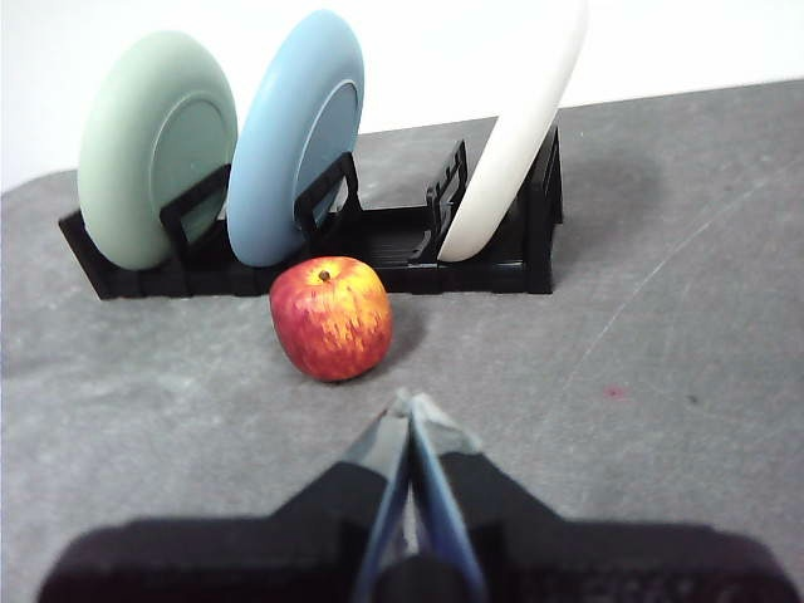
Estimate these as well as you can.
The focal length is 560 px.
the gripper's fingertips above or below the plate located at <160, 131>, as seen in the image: below
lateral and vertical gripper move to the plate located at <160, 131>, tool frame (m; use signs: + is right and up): [-0.181, 0.037]
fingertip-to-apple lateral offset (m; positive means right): -0.045
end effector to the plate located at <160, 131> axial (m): 0.312
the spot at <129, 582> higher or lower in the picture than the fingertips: lower
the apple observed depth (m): 0.314
